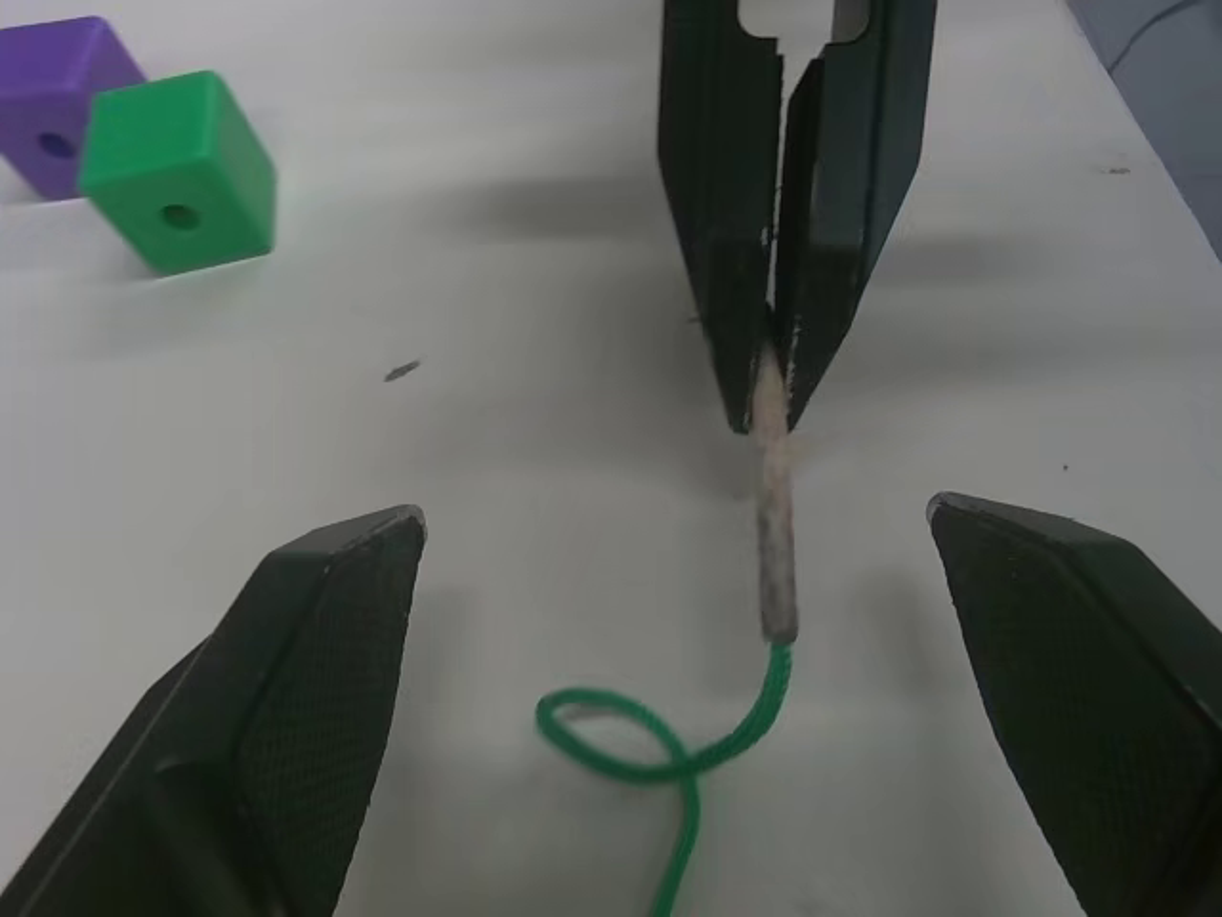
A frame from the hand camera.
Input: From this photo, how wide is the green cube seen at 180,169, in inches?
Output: approximately 1.7 inches
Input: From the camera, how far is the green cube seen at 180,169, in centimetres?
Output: approximately 15.1 centimetres
